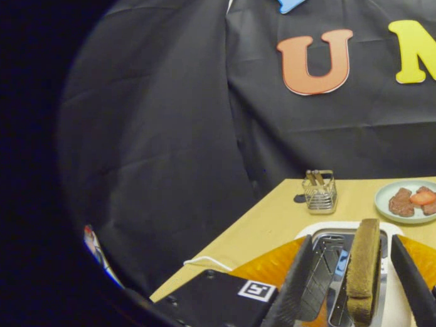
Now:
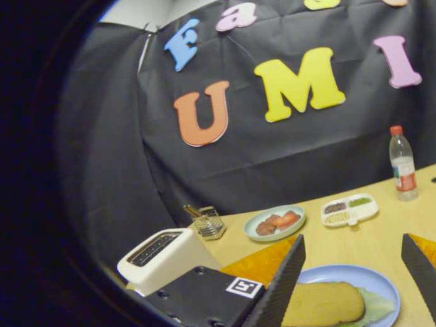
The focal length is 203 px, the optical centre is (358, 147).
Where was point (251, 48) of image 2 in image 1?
[382, 3]
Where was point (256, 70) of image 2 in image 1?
[390, 26]
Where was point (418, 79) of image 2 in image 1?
out of view
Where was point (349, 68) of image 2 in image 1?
out of view
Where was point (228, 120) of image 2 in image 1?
[349, 72]
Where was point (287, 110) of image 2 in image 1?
[421, 74]
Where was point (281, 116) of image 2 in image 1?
[414, 79]
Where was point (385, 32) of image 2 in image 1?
out of view
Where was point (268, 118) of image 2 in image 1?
[399, 78]
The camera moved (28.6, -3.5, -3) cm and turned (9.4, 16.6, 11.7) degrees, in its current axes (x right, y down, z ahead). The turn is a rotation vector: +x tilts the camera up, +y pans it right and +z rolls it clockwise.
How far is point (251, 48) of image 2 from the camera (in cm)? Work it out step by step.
In image 1: (382, 3)
Lens distortion: too large to triangulate
Estimated depth ~ 74.6 cm
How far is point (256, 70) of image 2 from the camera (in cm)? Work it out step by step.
In image 1: (390, 26)
Lens distortion: too large to triangulate
Estimated depth ~ 76.5 cm
